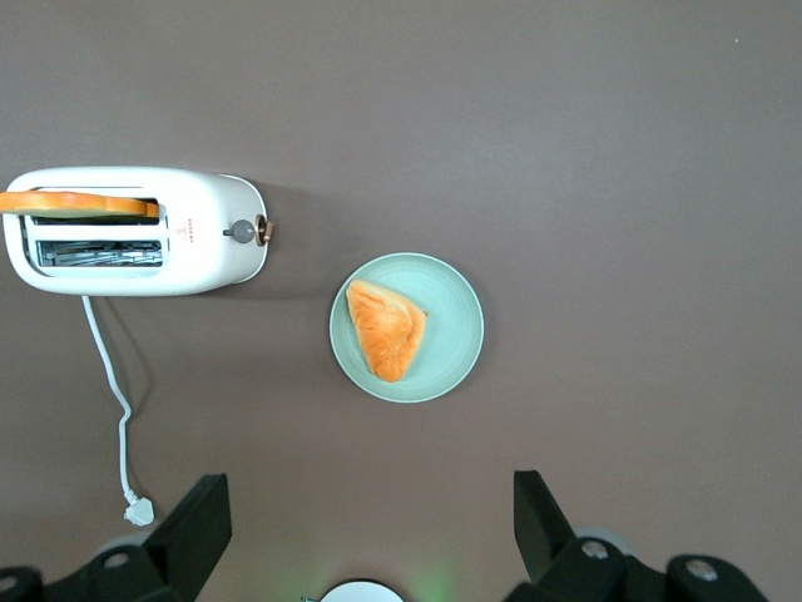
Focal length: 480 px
In gripper coordinates, the offset from the fingertips to the cream-white toaster is 195mm to the left, 55mm up and 332mm forward.
The forward distance from the fingertips along the tool axis to the triangular orange pastry is 441mm.
